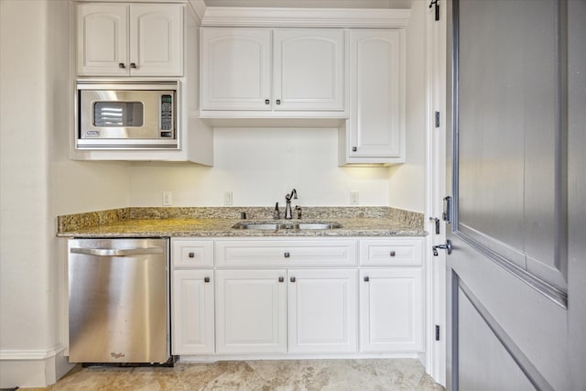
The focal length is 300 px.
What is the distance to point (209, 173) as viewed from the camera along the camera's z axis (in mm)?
2648

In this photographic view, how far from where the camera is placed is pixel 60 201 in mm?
1881

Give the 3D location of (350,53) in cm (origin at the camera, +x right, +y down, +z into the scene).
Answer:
(43, -106, 226)

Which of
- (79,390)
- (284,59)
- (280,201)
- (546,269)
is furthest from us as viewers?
(280,201)

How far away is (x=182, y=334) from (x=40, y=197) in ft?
3.92

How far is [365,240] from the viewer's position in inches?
77.8

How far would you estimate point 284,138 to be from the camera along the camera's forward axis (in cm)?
265

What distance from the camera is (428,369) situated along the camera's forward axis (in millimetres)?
1905

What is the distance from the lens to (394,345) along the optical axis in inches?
77.7

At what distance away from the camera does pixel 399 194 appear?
7.79 feet

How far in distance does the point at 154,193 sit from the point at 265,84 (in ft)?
4.43

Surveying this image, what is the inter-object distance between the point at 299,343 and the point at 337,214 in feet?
3.65

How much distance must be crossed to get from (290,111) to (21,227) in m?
1.86

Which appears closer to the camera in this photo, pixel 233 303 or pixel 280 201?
pixel 233 303

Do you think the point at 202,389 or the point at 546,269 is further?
the point at 202,389

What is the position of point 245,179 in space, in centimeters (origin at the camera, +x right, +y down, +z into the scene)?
(-42, -14, 266)

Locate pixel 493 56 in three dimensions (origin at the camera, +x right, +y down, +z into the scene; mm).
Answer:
(503, -348, 753)

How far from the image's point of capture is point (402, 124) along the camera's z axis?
7.45 feet

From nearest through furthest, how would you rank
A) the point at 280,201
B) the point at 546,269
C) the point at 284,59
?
the point at 546,269
the point at 284,59
the point at 280,201

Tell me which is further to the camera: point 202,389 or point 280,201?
point 280,201

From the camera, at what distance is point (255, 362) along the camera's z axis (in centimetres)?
203

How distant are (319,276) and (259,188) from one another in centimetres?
102

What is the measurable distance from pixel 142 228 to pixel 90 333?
0.71 meters
